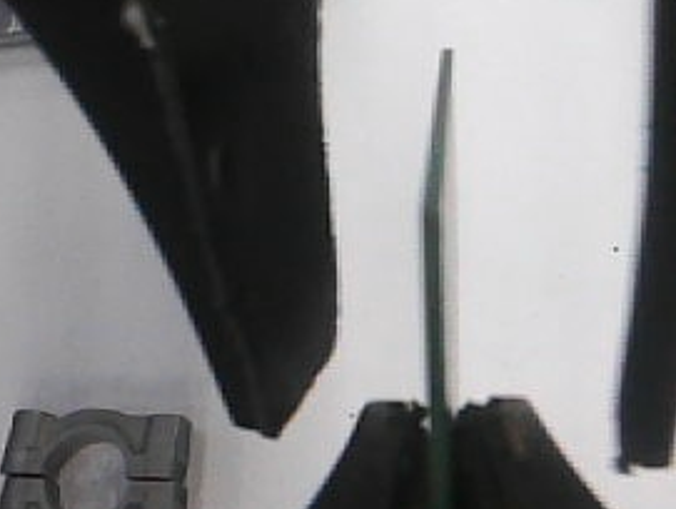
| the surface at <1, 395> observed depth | 0.38 m |
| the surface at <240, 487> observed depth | 0.35 m |
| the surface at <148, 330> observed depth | 0.38 m |
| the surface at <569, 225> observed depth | 0.37 m |
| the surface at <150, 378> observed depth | 0.37 m |
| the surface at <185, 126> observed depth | 0.12 m |
